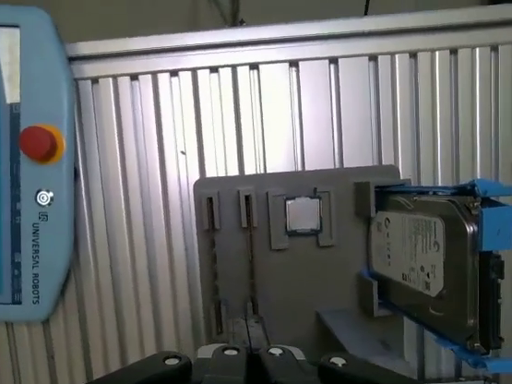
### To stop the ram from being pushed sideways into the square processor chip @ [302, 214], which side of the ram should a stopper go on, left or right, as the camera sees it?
right

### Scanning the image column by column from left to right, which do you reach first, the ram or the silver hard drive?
the ram

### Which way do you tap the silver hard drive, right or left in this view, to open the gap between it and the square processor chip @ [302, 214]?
right

